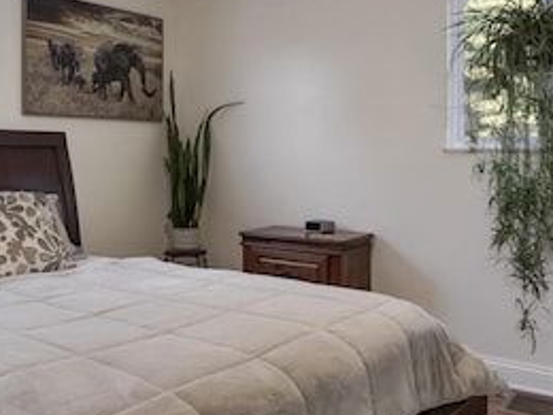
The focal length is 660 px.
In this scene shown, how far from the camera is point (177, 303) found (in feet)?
7.69

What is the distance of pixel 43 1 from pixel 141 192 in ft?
4.95

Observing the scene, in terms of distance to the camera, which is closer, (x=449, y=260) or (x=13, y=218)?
(x=13, y=218)

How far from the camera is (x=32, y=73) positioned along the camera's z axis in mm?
3769

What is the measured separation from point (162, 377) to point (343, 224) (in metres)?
2.72

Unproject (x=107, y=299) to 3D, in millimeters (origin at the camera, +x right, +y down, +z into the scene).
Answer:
(-624, 331, 2391)

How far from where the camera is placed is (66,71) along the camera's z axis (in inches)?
157

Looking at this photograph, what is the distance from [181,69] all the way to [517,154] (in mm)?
2475

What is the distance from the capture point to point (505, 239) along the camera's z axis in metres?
3.52

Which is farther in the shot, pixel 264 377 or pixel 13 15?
pixel 13 15

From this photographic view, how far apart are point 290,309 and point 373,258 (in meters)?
1.92

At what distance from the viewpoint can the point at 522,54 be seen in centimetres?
329

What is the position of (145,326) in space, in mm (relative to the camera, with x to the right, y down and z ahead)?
(-408, 362, 2032)

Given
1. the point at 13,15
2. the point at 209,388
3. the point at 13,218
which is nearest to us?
the point at 209,388

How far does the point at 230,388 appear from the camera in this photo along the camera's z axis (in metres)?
1.63

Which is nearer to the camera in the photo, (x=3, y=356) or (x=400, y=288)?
(x=3, y=356)

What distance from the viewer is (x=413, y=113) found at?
3.92 metres

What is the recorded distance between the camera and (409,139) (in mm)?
3950

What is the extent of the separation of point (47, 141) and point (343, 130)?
181 centimetres

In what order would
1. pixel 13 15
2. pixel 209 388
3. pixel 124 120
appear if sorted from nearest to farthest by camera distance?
pixel 209 388
pixel 13 15
pixel 124 120

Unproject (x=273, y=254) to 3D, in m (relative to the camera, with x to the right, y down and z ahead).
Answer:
(-0.04, 0.27, 3.95)

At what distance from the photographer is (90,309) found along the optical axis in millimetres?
2232

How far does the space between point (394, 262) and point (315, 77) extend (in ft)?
4.10
